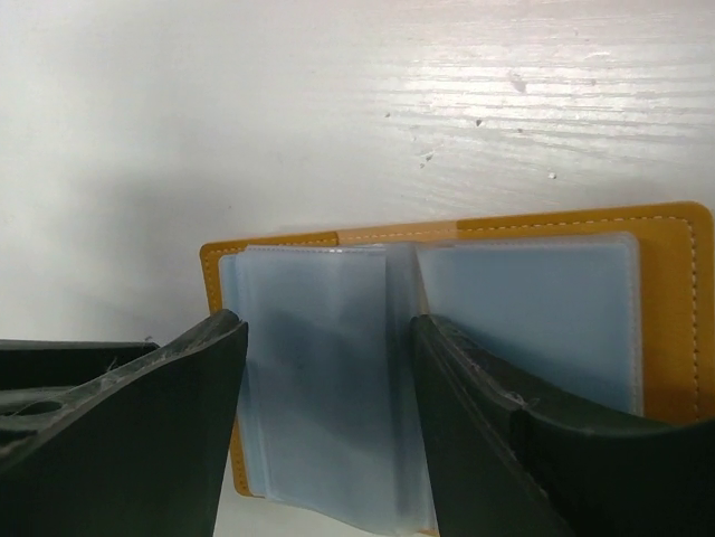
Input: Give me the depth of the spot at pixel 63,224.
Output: 0.234 m
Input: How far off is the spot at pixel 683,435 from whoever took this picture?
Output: 0.043 m
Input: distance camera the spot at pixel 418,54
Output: 0.145 m
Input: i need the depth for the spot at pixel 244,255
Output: 0.171 m
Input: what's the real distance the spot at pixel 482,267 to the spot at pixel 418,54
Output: 0.067 m
